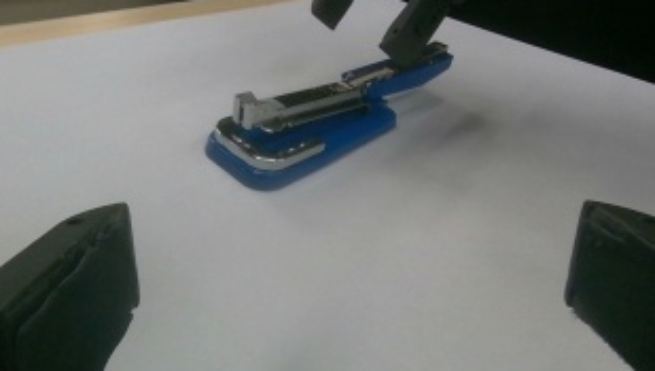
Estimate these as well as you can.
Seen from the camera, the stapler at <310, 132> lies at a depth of 10.8 in.
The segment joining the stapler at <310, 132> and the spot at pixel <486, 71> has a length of 10.7 in.
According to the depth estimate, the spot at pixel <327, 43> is 17.9 in from the camera.
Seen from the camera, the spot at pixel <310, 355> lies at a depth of 6.8 in.
